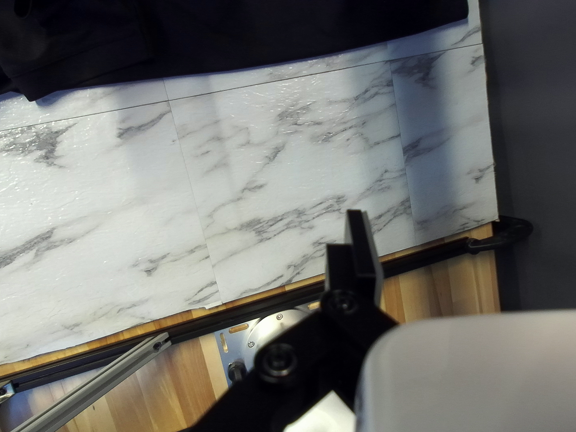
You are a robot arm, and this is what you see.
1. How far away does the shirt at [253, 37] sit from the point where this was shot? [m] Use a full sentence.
The shirt at [253, 37] has a depth from the camera of 0.533 metres.
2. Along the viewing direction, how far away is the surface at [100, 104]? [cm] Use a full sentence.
The surface at [100, 104] is at a depth of 51.0 centimetres.
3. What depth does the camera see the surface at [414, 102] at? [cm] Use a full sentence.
In camera coordinates, the surface at [414, 102] has a depth of 60.5 centimetres.
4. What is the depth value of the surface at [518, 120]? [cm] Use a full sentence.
The surface at [518, 120] lies at roughly 62.9 centimetres from the camera.
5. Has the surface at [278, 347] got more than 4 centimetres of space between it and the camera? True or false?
true
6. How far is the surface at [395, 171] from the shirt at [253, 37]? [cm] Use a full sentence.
The real-world distance between the surface at [395, 171] and the shirt at [253, 37] is approximately 27.1 centimetres.
